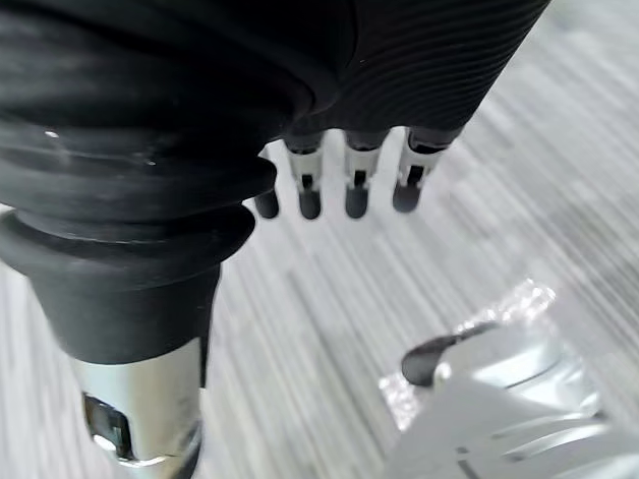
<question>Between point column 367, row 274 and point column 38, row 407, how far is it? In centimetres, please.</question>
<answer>104.2</answer>
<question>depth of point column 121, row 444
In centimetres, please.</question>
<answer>7.3</answer>
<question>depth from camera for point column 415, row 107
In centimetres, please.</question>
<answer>9.6</answer>
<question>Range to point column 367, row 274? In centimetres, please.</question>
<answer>61.5</answer>
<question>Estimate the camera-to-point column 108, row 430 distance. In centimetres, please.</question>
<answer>7.2</answer>
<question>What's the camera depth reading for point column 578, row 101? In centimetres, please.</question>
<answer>59.8</answer>
